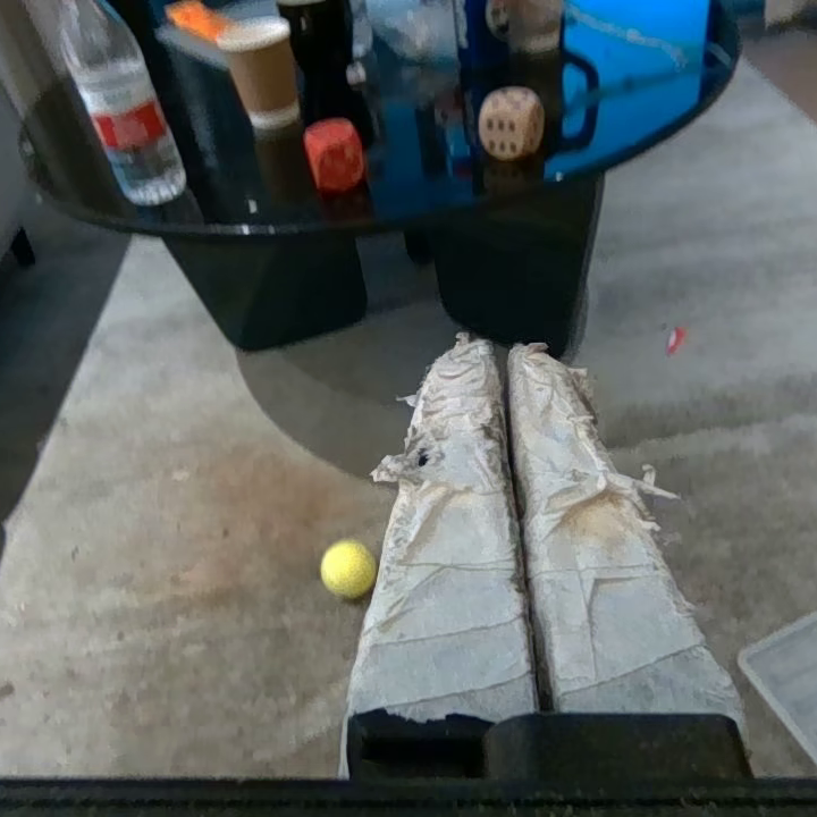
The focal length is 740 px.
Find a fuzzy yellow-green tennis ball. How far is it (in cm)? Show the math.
Position in the image: (346, 569)
Endpoints: (328, 589), (368, 550)
Size in pixels = sqrt((368 - 328)**2 + (589 - 550)**2) = 56 px
True size ~ 6.3 cm
Depth = focal length * true size / size in pixels = 740 * 6.3 / 56 = 83.2 cm
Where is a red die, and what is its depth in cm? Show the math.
Position in the image: (330, 137)
Endpoints: (325, 119), (345, 190)
Size in pixels = sqrt((345 - 325)**2 + (190 - 119)**2) = 74 px
True size ~ 6.8 cm
Depth = focal length * true size / size in pixels = 740 * 6.8 / 74 = 68.0 cm
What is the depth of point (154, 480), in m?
1.062
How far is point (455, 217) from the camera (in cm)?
67.0
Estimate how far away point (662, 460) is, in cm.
97.5
